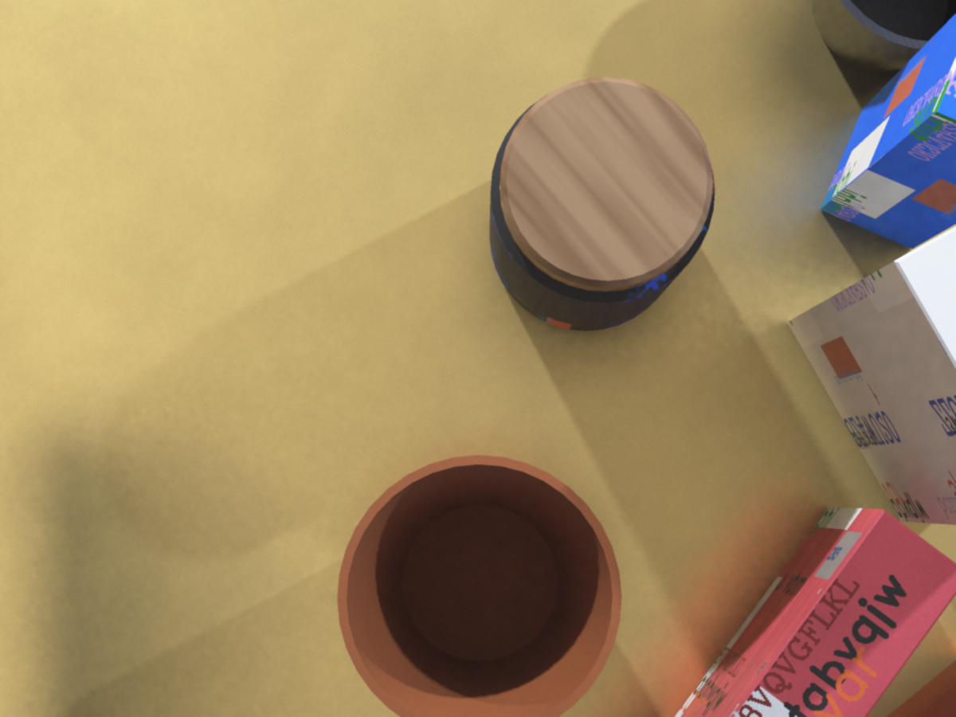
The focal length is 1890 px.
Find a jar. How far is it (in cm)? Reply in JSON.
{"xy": [598, 202], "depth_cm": 59.2}
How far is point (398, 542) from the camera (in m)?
0.681
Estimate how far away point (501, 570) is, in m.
0.710
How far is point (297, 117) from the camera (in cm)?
72.7
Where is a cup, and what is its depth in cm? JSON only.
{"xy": [479, 593], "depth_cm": 71.0}
